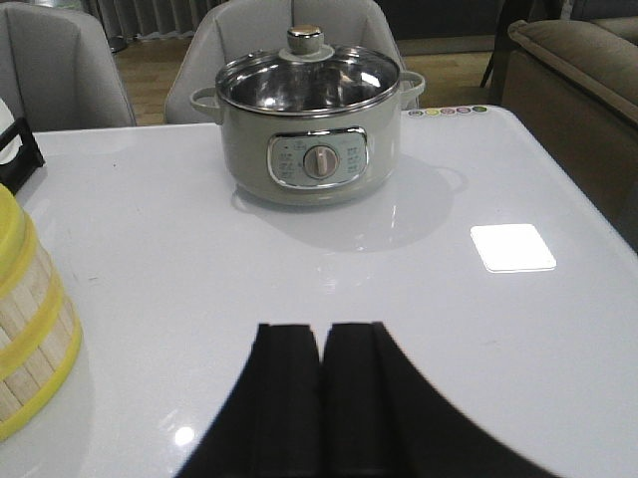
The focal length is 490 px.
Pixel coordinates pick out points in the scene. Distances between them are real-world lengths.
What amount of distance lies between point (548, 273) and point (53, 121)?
2.965 ft

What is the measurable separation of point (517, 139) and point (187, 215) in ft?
1.678

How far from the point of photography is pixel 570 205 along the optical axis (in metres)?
0.625

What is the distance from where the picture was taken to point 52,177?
0.728 m

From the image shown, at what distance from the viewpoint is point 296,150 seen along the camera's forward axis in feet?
1.838

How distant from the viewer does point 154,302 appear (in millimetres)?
516

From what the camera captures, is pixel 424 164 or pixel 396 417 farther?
pixel 424 164

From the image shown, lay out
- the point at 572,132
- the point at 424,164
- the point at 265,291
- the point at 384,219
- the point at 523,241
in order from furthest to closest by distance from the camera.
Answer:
the point at 572,132 → the point at 424,164 → the point at 384,219 → the point at 523,241 → the point at 265,291

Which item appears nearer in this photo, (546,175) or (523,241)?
(523,241)

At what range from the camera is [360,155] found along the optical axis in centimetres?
57.8

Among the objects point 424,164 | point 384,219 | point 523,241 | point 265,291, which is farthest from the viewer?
point 424,164

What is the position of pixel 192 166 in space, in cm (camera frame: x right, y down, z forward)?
(-18.5, -9.2, 74.0)

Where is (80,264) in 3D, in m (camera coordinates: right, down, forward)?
(-0.271, 0.042, 0.569)

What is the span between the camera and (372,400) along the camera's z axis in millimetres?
89

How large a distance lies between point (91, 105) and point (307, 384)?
3.064 ft

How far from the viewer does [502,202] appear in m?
0.635

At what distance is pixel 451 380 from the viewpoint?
422mm

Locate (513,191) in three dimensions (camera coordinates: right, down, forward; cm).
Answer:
(26.3, -4.8, 65.5)

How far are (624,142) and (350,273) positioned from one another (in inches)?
35.45

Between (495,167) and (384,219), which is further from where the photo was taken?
(495,167)

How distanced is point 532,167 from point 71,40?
0.817 metres

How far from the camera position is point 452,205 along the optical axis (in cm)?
63.6

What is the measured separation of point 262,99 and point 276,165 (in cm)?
9.4
